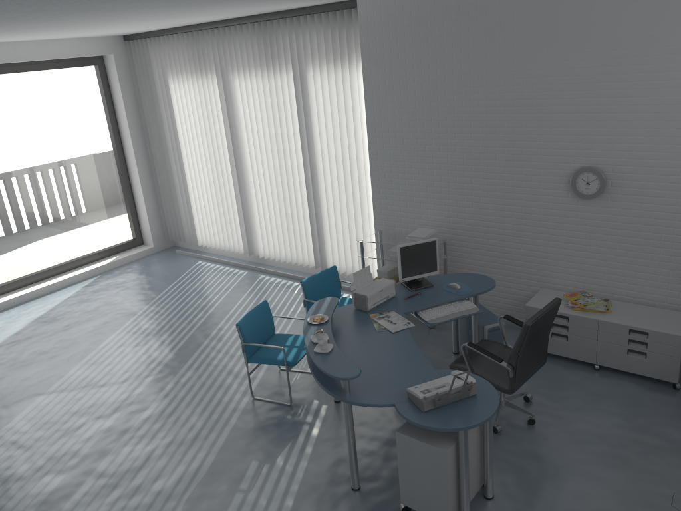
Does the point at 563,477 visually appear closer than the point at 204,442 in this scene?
Yes

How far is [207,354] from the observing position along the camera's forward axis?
5926 mm

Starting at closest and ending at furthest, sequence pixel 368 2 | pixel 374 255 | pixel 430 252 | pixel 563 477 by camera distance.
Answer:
pixel 563 477, pixel 430 252, pixel 368 2, pixel 374 255

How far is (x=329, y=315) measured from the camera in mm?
4415

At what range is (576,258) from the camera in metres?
5.27

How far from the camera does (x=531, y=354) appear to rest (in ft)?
13.7

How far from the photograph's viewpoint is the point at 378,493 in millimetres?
3880

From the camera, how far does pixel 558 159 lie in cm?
509

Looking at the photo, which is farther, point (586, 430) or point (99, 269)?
point (99, 269)

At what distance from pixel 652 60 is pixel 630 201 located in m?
1.11

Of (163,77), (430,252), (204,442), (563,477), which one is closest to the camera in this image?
(563,477)

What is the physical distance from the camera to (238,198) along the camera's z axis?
7978 millimetres

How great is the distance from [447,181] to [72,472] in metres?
4.11

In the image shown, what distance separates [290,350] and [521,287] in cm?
234

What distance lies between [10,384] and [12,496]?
183 centimetres

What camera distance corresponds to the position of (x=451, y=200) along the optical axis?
5871 mm

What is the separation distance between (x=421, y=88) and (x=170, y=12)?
2397 millimetres

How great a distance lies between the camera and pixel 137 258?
29.6 feet

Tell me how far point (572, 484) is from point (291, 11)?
527cm

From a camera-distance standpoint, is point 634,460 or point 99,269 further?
point 99,269

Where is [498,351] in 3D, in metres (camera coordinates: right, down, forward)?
(1.23, 0.75, 4.58)

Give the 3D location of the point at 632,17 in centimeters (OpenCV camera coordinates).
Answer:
(218, -178, 442)

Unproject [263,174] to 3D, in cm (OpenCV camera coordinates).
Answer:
(-97, -102, 746)
